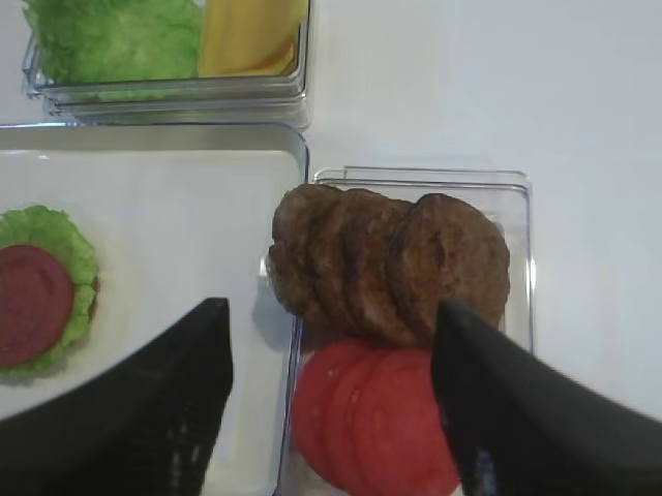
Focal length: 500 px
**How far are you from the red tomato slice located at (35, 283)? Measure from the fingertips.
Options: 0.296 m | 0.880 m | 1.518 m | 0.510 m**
0.296 m

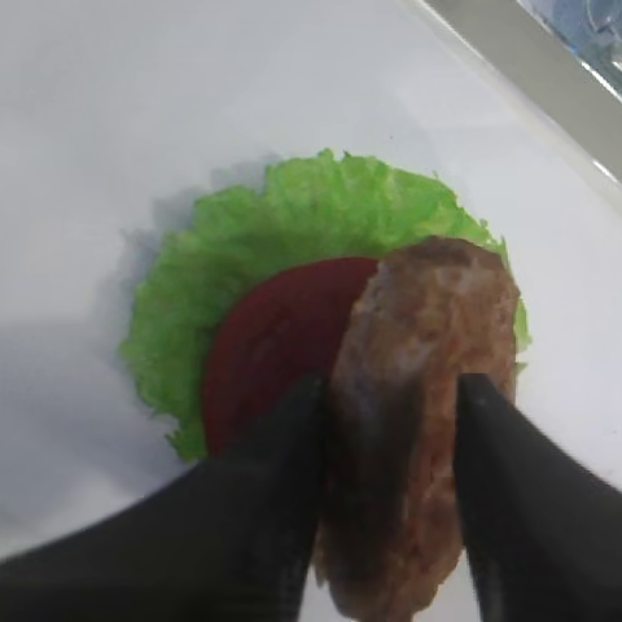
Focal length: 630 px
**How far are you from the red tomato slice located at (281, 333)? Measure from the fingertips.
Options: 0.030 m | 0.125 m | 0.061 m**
0.061 m

